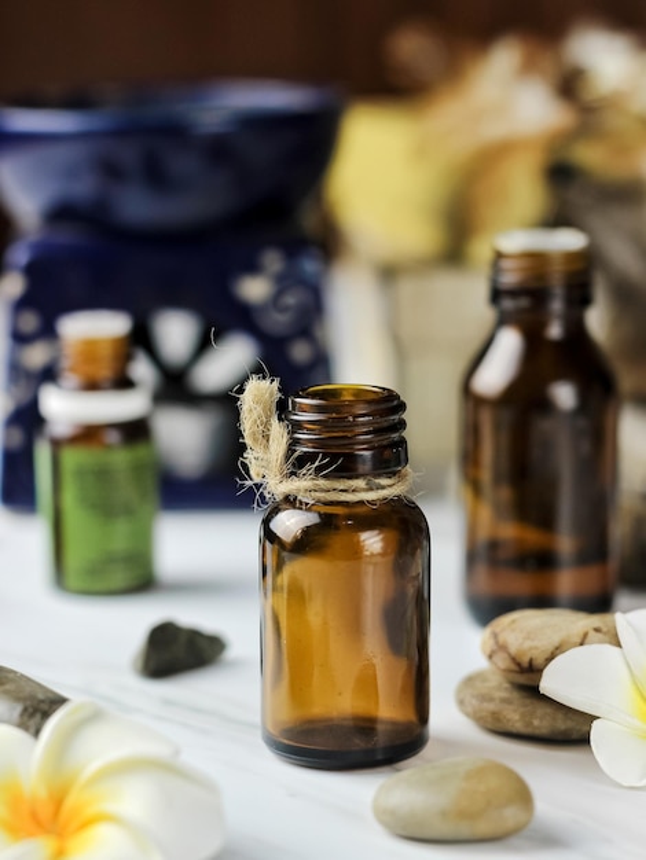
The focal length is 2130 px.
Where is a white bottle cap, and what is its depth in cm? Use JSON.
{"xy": [92, 405], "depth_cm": 50.5}
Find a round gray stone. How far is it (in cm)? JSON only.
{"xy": [455, 801], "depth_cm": 38.2}
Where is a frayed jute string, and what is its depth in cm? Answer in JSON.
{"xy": [279, 460], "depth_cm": 41.0}
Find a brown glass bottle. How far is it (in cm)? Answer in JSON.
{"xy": [539, 437], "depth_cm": 48.1}
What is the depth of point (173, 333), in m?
0.628
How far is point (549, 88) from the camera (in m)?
0.720
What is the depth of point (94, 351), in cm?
50.9
